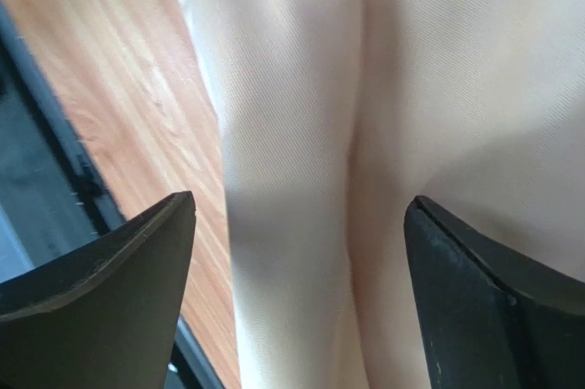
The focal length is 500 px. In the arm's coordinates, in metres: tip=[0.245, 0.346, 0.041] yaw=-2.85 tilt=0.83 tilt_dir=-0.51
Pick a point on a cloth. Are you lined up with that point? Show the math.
Cloth: pixel (497, 37)
Spot straight below the gripper: (296, 203)
Gap right in the picture ≈ 0.045 m
Gap up in the picture ≈ 0.049 m
Picture right, in the arm's axes = (cos(yaw), sin(yaw)) = (cos(-2.85), sin(-2.85)) = (-0.958, -0.287)
Picture up, in the arm's axes = (-sin(yaw), cos(yaw)) = (0.287, -0.958)
Move = gap right * picture right + gap up * picture up = 0.045 * (-0.958, -0.287) + 0.049 * (0.287, -0.958) = (-0.029, -0.060) m
Goal = tip + move = (0.245, 0.346) + (-0.029, -0.060) = (0.216, 0.286) m
Distance to move = sqrt((-0.029)^2 + (-0.060)^2) = 0.067 m
Lined up (within 0.02 m)? 0.067 >= 0.02, so no
